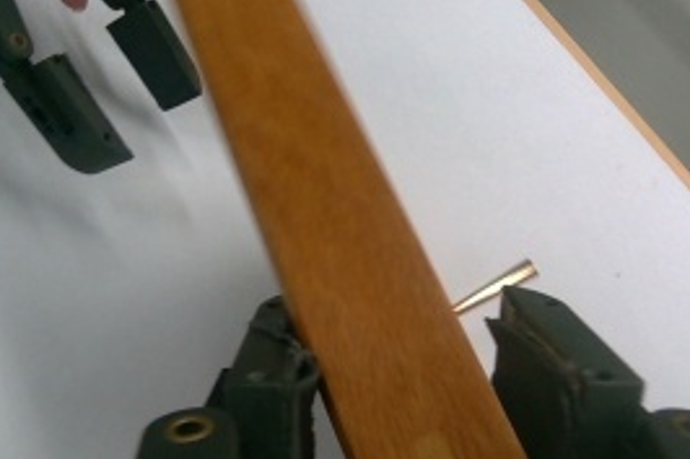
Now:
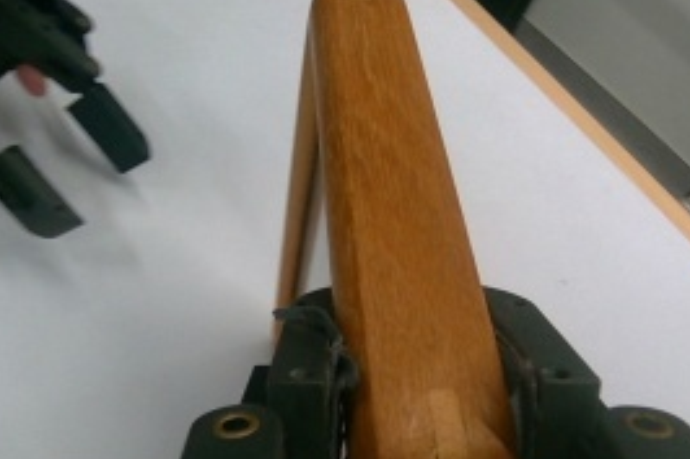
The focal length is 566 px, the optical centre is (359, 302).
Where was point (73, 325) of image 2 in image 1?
[108, 287]
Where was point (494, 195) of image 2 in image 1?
[545, 180]
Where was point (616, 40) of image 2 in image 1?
[620, 37]
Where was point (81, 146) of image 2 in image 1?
[114, 86]
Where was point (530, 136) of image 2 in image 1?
[578, 121]
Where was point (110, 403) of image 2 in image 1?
[150, 378]
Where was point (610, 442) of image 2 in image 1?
on the gripper
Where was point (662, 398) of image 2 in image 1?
out of view
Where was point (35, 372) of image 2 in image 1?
[64, 338]
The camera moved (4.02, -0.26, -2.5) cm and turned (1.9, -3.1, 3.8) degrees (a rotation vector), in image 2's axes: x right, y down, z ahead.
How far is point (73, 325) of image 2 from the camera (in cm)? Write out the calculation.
In image 1: (108, 287)
Lens distortion: small
Corrected for the turn = (108, 287) rotated by (-1.9, 3.1, -3.8) degrees = (144, 321)
Parallax in x = 144 − 73 = 71 px
Pixels from centre = 144 − 359 = -215 px
Depth = (focal length × move right − pixels from centre × move ahead) ÷ parallax = (566 × 4.02 − (-215) × (-2.5)) ÷ 71 = (2275.32 − 537.5) ÷ 71 = 1737.82 ÷ 71 = 24.5 cm
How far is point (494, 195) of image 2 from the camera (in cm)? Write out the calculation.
In image 1: (545, 180)
Lens distortion: small
Corrected for the turn = (545, 180) rotated by (-1.9, 3.1, -3.8) degrees = (570, 184)
Parallax in x = 570 − 494 = 76 px
Pixels from centre = 570 − 359 = 211 px
Depth = (focal length × move right − pixels from centre × move ahead) ÷ parallax = (566 × 4.02 − 211 × (-2.5)) ÷ 76 = (2275.32 − (-527.5)) ÷ 76 = 2802.82 ÷ 76 = 36.9 cm
